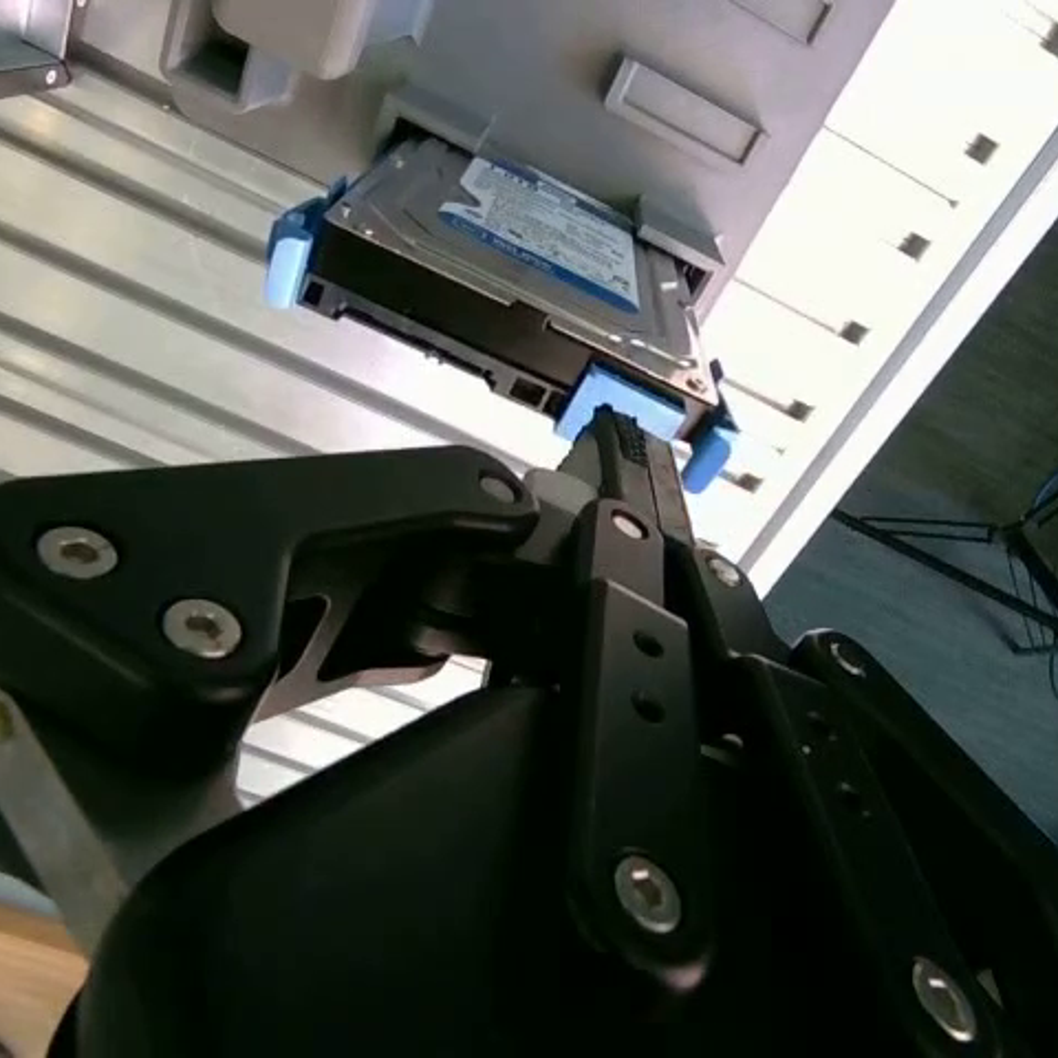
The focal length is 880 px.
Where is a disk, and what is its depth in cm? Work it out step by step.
Location: (519, 245)
Edges: (339, 203), (699, 354)
Span in pixels = sqrt((699 - 339)^2 + (354 - 203)^2) = 390 px
Actual span ≈ 9.8 cm
Distance from the camera = focal length * actual span / span in pixels = 880 * 9.8 / 390 = 22.1 cm
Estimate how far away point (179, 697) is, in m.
0.068
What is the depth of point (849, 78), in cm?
30.1
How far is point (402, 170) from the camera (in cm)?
23.9
